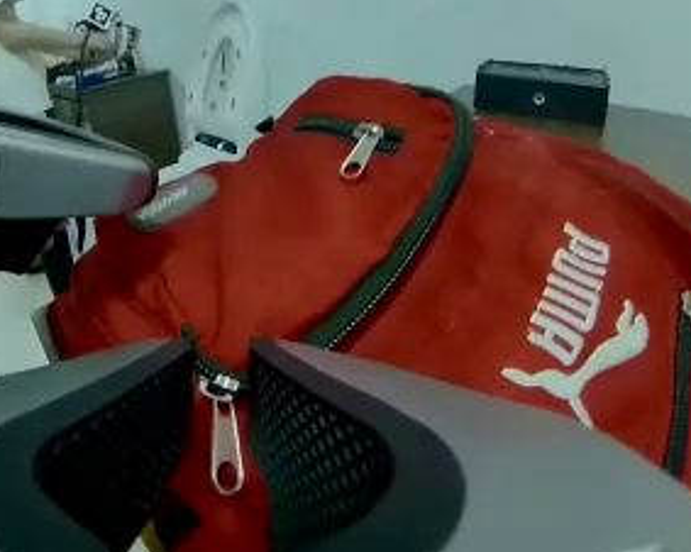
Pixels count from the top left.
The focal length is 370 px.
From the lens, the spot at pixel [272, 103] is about 115.7 cm away.
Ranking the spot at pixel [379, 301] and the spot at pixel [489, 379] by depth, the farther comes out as the spot at pixel [379, 301].
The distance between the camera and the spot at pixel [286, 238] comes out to 17.1 cm.
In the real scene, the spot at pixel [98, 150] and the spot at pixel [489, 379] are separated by 16.3 cm, point to point.
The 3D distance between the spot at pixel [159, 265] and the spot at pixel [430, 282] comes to 12.0 cm.
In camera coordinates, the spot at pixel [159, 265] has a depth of 16.0 cm.
